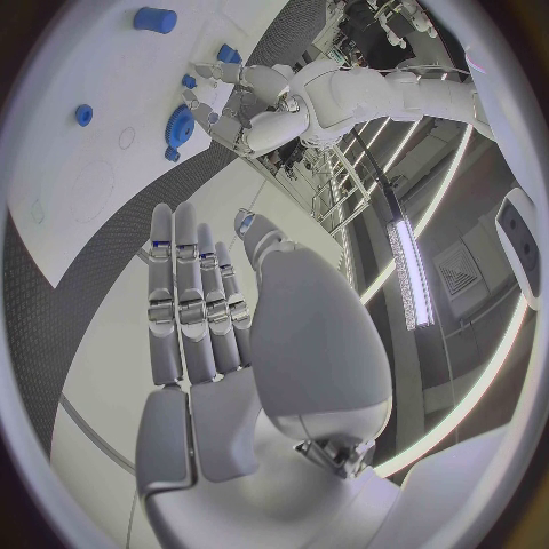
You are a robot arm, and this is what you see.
Next, the distance between the gear at (180, 121) and the spot at (365, 225). Give it in centimetres. -> 261.1 cm
What is the distance between the spot at (323, 243) and the spot at (214, 184), measured point to point (centimetres)? -> 90.1 cm
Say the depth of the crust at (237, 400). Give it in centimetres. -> Not visible
Compute the depth of the spot at (164, 190) in camera coordinates. Give it in centimetres. -> 26.1 cm
